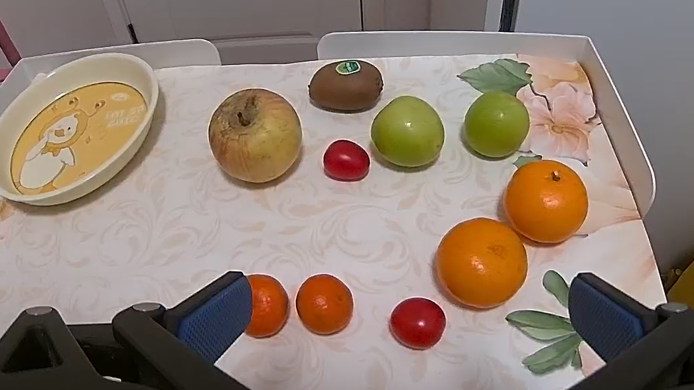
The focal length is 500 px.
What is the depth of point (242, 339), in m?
0.29
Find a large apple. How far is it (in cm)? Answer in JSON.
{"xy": [255, 135], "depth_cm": 34.3}
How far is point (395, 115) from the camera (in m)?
0.37
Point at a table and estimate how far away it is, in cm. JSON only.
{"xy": [135, 230], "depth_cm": 34.6}
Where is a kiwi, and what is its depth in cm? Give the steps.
Pixel: (346, 85)
Edge pixels: (308, 86), (383, 86)
Span in pixels = 383 - 308 = 75 px
Real span ~ 6.6 cm
Depth = focal length * real span / span in pixels = 500 * 6.6 / 75 = 44.0 cm
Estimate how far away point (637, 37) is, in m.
0.56
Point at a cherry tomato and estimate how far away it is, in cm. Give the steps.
Pixel: (346, 160)
Edge pixels: (322, 160), (370, 160)
Span in pixels = 370 - 322 = 48 px
Real span ~ 3.7 cm
Depth = focal length * real span / span in pixels = 500 * 3.7 / 48 = 38.5 cm
